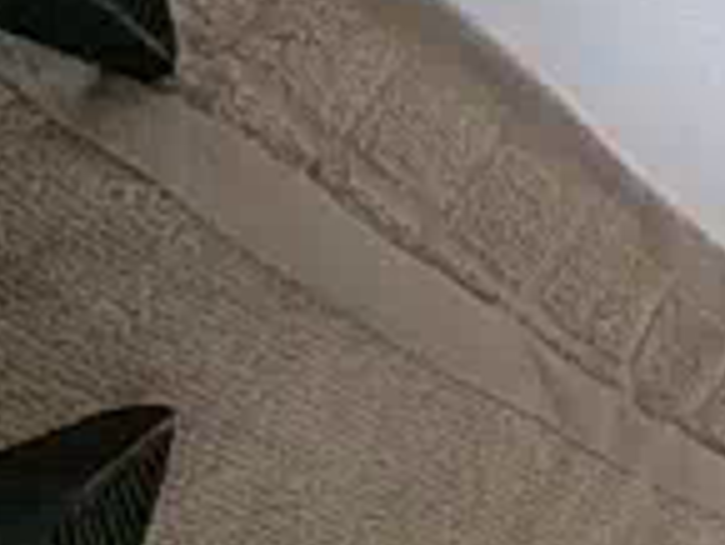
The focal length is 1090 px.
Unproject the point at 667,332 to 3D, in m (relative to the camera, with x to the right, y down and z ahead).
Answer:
(0.076, 0.015, 0.262)

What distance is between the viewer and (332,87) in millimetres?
222

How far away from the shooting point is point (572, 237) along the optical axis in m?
0.249

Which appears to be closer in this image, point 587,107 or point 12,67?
point 12,67

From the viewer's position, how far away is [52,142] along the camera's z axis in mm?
202

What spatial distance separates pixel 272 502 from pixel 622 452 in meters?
0.087

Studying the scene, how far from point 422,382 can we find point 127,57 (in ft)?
0.294

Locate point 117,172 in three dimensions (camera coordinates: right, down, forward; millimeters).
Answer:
(-43, -18, 206)

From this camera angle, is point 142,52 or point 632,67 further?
point 632,67

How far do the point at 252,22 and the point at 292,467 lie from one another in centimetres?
8.8

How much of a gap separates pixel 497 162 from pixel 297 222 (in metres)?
0.048

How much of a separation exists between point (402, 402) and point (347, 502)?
23mm

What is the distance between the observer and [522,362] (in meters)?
0.244

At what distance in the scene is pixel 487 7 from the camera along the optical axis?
0.244 meters

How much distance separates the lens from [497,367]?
9.52 inches

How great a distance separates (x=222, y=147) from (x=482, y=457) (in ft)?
0.292

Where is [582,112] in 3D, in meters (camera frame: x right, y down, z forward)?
(0.053, -0.039, 0.257)

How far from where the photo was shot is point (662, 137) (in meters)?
0.268

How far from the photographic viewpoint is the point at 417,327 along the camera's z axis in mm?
233

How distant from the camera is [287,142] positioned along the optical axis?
0.218 metres
